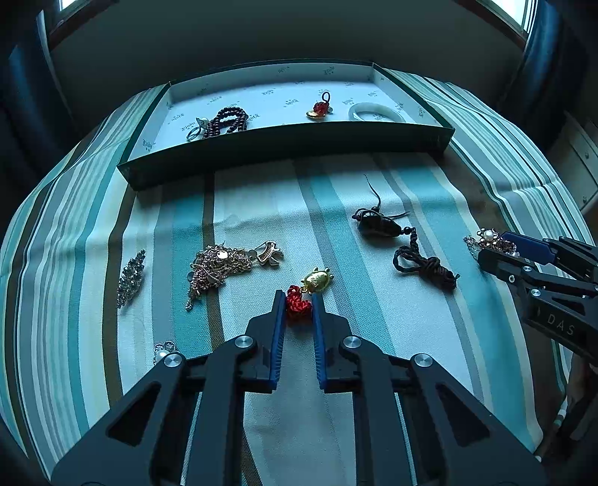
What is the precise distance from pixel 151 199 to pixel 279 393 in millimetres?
178

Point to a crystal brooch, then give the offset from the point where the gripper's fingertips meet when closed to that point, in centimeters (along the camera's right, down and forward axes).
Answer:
(131, 277), offset (-11.4, -1.1, -0.5)

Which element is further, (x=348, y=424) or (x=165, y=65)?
(x=165, y=65)

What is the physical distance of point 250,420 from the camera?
3.69 inches

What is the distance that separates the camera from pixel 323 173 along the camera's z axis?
0.182 meters

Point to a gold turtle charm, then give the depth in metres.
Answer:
(317, 280), 0.131 metres

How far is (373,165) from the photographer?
0.191m

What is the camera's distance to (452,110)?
0.285 meters

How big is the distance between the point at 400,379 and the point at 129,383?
15.3 cm

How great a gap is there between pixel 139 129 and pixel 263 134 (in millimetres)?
149

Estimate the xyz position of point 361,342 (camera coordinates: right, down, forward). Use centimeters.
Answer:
(2.3, 3.6, 7.6)

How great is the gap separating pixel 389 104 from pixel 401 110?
0.020 m

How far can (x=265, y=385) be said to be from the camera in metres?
0.062

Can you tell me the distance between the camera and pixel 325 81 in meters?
0.291

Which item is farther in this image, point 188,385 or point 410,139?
point 410,139

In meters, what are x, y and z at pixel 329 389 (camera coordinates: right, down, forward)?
(0.010, 0.048, 0.063)

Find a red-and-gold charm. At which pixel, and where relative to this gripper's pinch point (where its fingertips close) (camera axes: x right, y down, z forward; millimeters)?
(320, 110), offset (23, -176, 87)

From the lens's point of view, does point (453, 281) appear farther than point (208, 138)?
No

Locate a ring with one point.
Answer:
[195, 131]

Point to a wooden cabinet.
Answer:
(576, 165)

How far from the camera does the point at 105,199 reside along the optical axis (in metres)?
0.171

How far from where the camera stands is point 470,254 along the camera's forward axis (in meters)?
0.146

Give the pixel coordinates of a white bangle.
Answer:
(375, 109)
